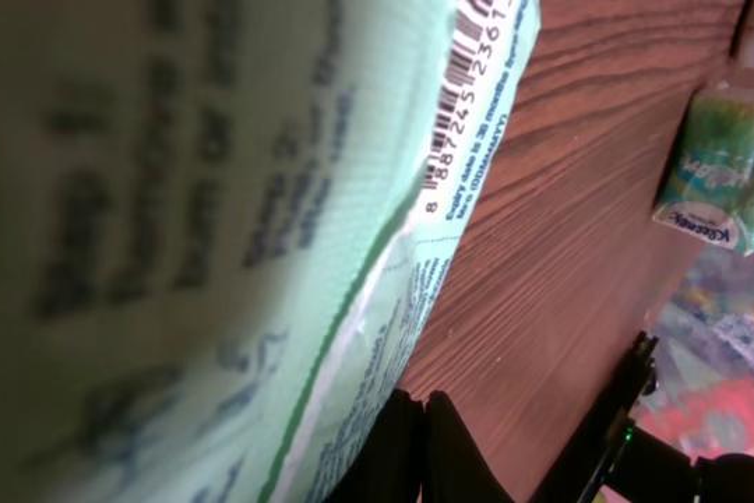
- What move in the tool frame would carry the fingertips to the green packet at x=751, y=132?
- Right: 15.4 centimetres, up: 3.2 centimetres, forward: 13.4 centimetres.
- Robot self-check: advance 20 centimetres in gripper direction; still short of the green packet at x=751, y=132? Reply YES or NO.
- NO.
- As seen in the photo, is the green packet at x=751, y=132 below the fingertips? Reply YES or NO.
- NO.
